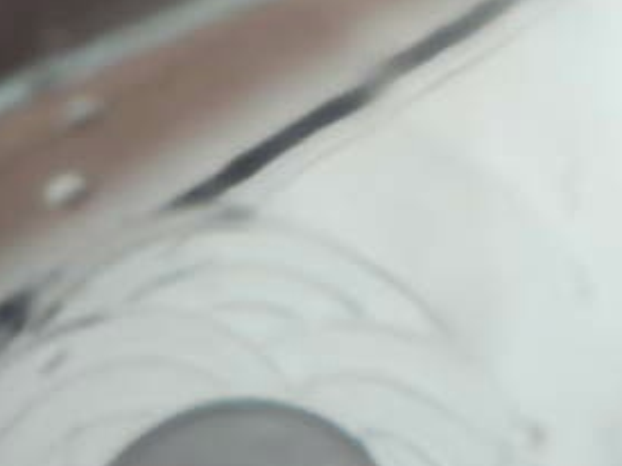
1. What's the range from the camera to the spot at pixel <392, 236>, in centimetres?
33.8 centimetres
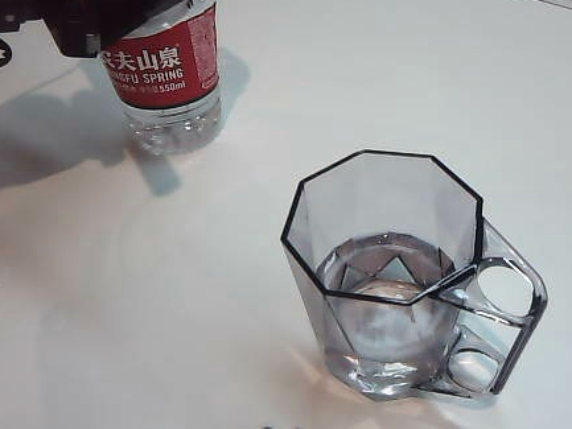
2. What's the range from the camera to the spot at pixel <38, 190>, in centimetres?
42.0 centimetres
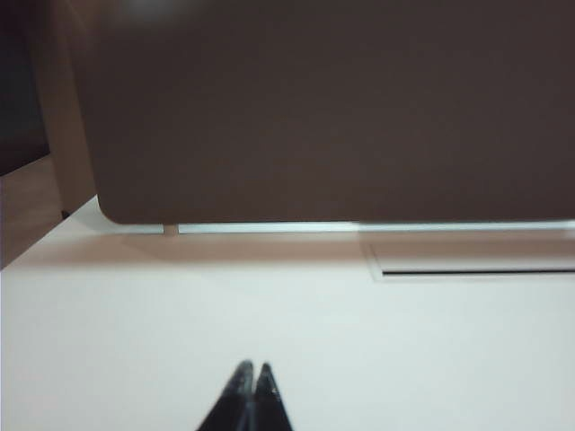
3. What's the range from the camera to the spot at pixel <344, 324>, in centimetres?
43.9 centimetres
